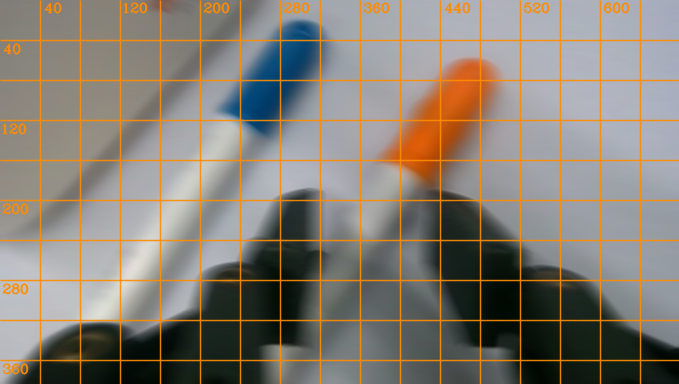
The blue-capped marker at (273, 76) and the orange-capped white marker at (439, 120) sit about 0.060 meters from each other.
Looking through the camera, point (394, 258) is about 0.114 meters away.
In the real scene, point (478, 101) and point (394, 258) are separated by 0.058 meters, point to point.
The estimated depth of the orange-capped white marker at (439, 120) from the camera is 0.110 meters.
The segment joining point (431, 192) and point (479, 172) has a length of 0.018 meters.
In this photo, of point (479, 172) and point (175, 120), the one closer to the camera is point (479, 172).
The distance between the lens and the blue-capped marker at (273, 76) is 0.123 meters.
